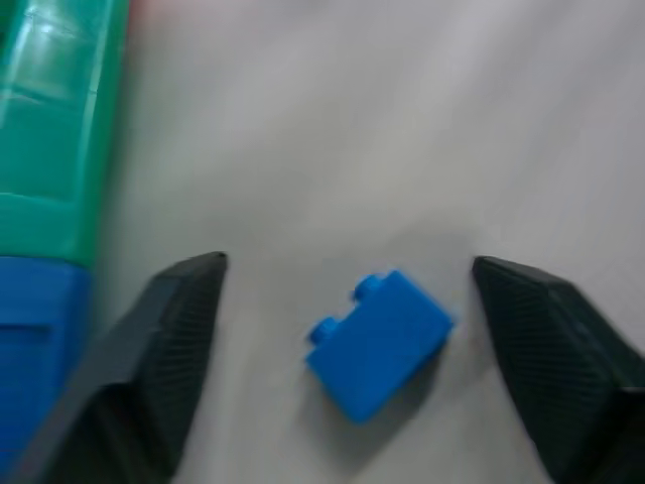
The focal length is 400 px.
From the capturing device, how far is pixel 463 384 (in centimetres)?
10.0

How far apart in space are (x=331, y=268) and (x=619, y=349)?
0.075 m

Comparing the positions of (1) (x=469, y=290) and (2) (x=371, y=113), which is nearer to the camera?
(1) (x=469, y=290)

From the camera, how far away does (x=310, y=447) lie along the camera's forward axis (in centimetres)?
10.5

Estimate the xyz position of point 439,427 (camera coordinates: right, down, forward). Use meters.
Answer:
(0.029, 0.046, 0.099)

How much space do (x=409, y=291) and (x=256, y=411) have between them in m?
0.055

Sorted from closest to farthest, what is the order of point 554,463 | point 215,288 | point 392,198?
point 554,463 → point 215,288 → point 392,198

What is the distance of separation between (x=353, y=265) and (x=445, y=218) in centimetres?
3.1

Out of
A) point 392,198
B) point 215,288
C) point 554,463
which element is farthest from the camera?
point 392,198

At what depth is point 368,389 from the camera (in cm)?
9.1

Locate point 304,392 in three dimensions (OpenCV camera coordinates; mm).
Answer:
(-5, 41, 110)

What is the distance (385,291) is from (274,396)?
0.045 metres

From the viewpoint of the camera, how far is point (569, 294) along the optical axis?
0.234 feet

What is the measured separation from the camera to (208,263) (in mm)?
92

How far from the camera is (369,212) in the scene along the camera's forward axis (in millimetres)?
124

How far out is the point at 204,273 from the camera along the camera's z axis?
88 mm

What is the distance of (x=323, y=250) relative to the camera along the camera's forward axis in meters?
0.124

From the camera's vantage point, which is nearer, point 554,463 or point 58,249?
point 554,463

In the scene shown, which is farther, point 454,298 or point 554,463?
point 454,298

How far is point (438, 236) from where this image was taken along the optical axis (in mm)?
117

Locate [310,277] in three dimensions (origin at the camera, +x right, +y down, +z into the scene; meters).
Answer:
(-0.003, 0.010, 0.121)
